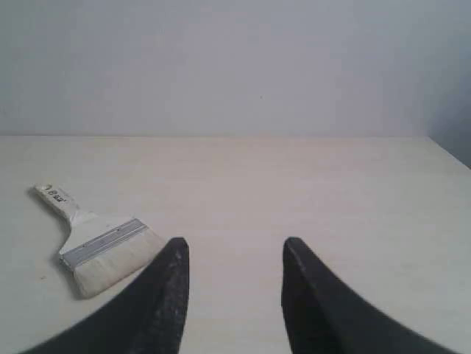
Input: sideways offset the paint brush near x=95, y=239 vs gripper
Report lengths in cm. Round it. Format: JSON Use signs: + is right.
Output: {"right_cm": -16}
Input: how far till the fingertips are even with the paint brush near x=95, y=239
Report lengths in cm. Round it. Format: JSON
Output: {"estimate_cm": 26}
